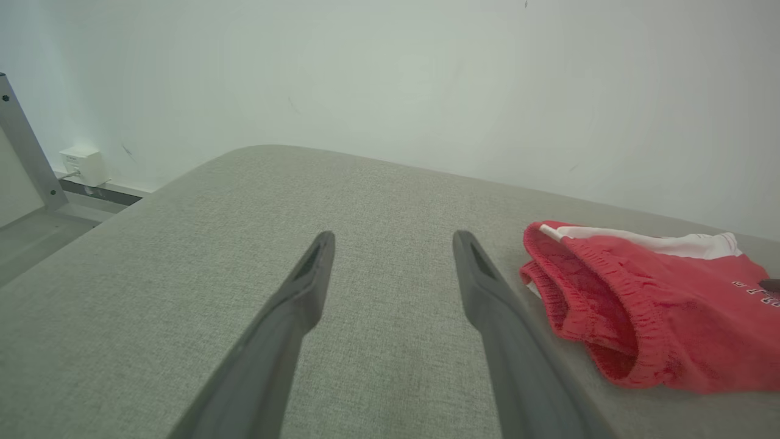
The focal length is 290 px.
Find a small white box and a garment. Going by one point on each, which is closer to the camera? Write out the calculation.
Small white box: at (82, 159), depth ≈ 72.0 cm
Garment: at (659, 299), depth ≈ 17.3 cm
Comparison: 17.3 < 72.0
Closer to the camera: garment
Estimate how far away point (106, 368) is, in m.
0.167
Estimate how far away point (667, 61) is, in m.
0.457
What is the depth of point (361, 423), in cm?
16.0
